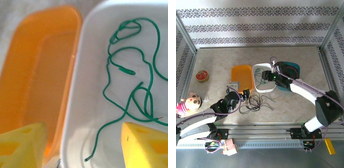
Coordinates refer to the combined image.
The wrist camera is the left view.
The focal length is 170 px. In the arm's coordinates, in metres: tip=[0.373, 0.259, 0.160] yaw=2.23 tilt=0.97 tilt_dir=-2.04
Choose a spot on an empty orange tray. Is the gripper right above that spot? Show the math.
Empty orange tray: at (10, 104)
Going straight down, the gripper lands at: (146, 133)
Gap right in the image ≈ -0.231 m
Gap up in the image ≈ 0.054 m
Image right, in the arm's axes = (cos(yaw), sin(yaw)) = (cos(2.23), sin(2.23)) = (-0.612, 0.790)
Image up, in the arm's axes = (-sin(yaw), cos(yaw)) = (-0.790, -0.612)
Move = gap right × image right + gap up × image up = -0.231 × (-0.612, 0.790) + 0.054 × (-0.790, -0.612) = (0.099, -0.216) m
New position = tip + move = (0.373, 0.259) + (0.099, -0.216) = (0.472, 0.043) m
Distance to move = √(0.099² + (-0.216)²) = 0.238 m
Lined up (within 0.02 m)? 0.238 ≥ 0.02, so no
